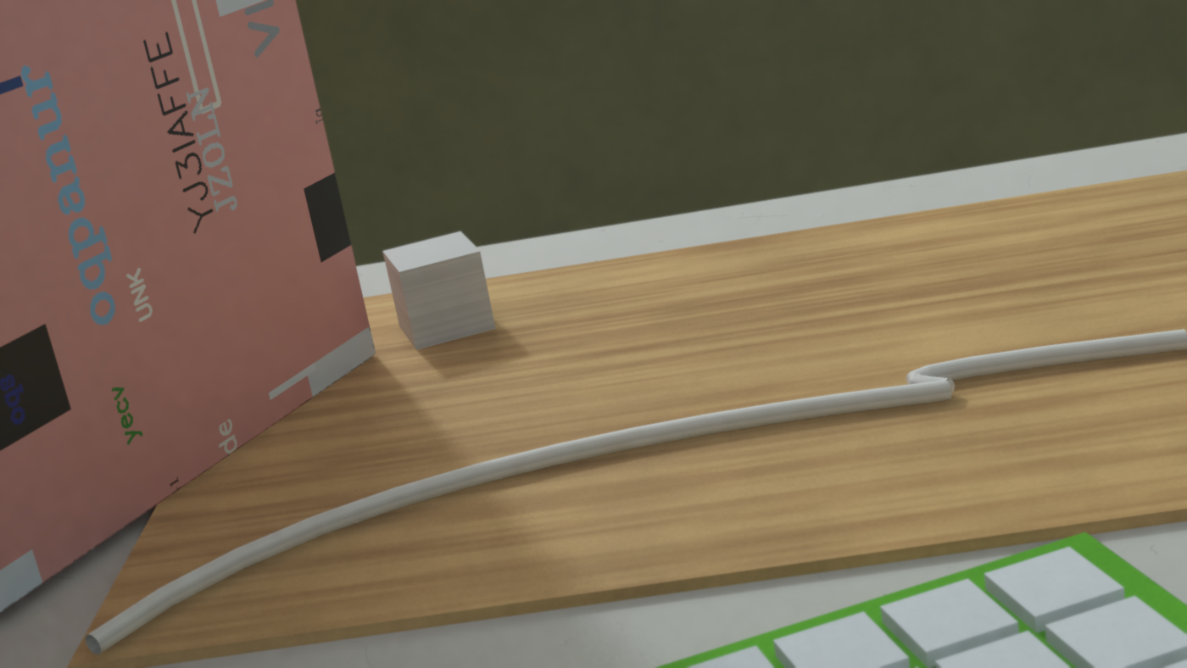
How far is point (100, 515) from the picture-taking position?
38.4 centimetres

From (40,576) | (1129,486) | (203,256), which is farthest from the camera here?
(203,256)

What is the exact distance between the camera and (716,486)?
0.36 metres

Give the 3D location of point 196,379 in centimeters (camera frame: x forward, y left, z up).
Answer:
(40.9, 9.5, -1.1)

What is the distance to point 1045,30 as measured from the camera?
0.88 meters

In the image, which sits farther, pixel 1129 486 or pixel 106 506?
pixel 106 506

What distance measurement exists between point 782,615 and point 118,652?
13.1cm

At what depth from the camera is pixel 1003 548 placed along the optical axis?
322 mm

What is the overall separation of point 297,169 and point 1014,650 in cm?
24.5

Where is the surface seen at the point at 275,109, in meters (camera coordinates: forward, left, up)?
(0.430, 0.080, 0.057)

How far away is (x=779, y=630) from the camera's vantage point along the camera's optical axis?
0.925ft

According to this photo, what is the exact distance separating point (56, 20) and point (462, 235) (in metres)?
0.14

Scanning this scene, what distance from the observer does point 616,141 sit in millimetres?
900

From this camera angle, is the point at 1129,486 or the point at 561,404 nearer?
the point at 1129,486

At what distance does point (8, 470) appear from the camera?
0.36 m

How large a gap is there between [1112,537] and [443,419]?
0.17m

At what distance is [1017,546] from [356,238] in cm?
63.9

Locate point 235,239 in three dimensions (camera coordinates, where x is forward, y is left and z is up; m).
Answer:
(0.419, 0.088, 0.023)

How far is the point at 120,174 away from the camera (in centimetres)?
38.6

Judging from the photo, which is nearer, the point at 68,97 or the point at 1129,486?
the point at 1129,486

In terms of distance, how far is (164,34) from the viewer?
39.6 cm

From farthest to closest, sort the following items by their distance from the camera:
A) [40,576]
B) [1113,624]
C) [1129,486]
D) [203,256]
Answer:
[203,256], [40,576], [1129,486], [1113,624]

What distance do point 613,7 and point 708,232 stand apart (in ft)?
1.21
